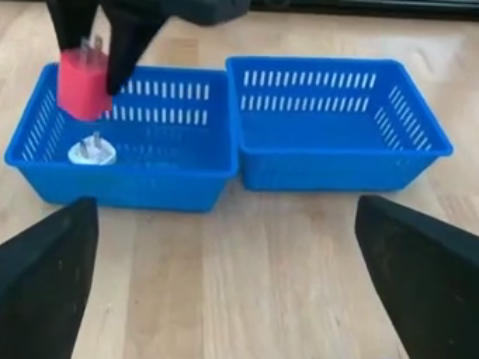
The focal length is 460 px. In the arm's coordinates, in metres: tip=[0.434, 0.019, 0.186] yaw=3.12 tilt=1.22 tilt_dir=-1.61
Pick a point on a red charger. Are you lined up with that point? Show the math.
Red charger: at (84, 98)
Where the gripper would land if it went straight down: below the image
Offset right in the image ≈ -0.073 m
Offset up in the image ≈ 0.174 m
Image right, in the arm's axes = (cos(yaw), sin(yaw)) = (cos(3.12), sin(3.12)) = (-1.000, 0.022)
Image up, in the arm's axes = (-sin(yaw), cos(yaw)) = (-0.022, -1.000)
Move = offset right · image right + offset up · image up = -0.073 · (-1.000, 0.022) + 0.174 · (-0.022, -1.000) = (0.069, -0.176) m
New position = tip + move = (0.434, 0.019) + (0.069, -0.176) = (0.503, -0.157) m
Distance to move = √(0.069² + (-0.176)²) = 0.189 m
Lined up (within 0.02 m)? 0.189 ≥ 0.02, so no
